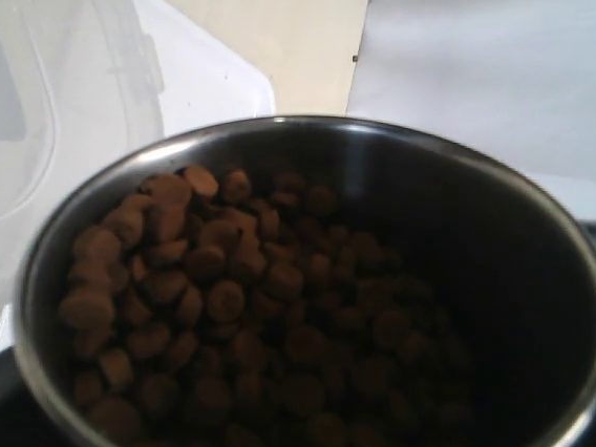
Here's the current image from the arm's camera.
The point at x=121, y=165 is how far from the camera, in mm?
Approximately 113 mm.

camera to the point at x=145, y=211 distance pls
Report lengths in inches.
About 4.4 in.

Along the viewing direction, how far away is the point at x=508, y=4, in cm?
54.3 cm or so.

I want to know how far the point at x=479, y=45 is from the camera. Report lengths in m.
Somewhere near 0.551 m.

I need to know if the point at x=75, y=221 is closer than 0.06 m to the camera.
No

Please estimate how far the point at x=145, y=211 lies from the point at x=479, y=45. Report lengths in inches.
About 20.8 in.

